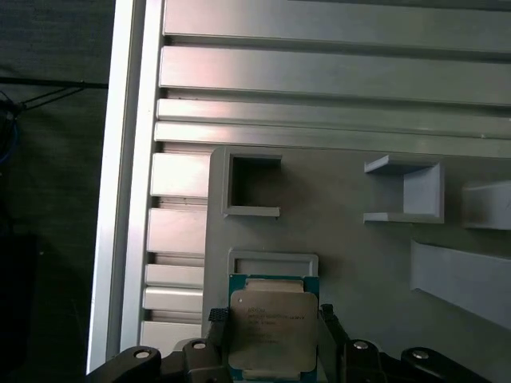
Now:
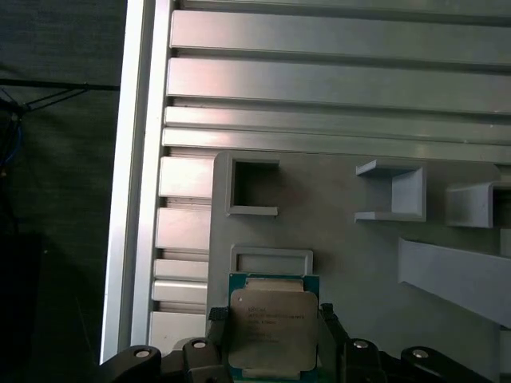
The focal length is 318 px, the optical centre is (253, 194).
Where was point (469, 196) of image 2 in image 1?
[491, 195]
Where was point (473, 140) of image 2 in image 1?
[491, 134]
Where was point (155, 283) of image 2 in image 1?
[146, 290]
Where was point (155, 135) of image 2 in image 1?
[146, 129]
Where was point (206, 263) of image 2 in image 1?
[201, 269]
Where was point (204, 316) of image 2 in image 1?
[198, 324]
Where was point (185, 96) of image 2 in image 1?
[179, 87]
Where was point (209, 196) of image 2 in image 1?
[205, 196]
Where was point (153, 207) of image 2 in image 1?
[144, 207]
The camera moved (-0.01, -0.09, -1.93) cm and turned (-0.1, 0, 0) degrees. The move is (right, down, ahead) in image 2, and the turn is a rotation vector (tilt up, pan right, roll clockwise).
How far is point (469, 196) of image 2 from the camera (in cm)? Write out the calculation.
Match in image 1: (491, 195)
Lens distortion: small
Without the rotation = (491, 195) rotated by (0.1, 0, 0) degrees = (491, 194)
Parallax in x = 491 − 469 = 22 px
Pixels from centre = 491 − 253 = 238 px
Depth = (focal length × move right − pixels from centre × move ahead) / parallax = (318 × (-0.01) − 238 × (-1.93)) / 22 = (-3.18 − (-459.34)) / 22 = 456.16 / 22 = 20.7 cm
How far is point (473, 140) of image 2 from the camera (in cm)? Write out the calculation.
Match in image 1: (491, 134)
Lens distortion: small
Without the rotation = (491, 134) rotated by (0.1, 0, 0) degrees = (491, 133)
Parallax in x = 491 − 473 = 18 px
Pixels from centre = 491 − 253 = 238 px
Depth = (focal length × move right − pixels from centre × move ahead) / parallax = (318 × (-0.01) − 238 × (-1.93)) / 18 = (-3.18 − (-459.34)) / 18 = 456.16 / 18 = 25.3 cm
